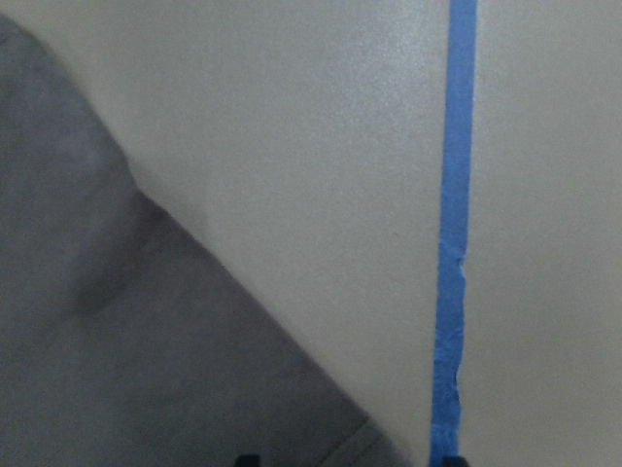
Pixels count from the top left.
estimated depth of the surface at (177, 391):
154mm.
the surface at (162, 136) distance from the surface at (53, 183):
42mm.
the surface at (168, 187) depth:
161mm.
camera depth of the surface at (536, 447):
152mm.
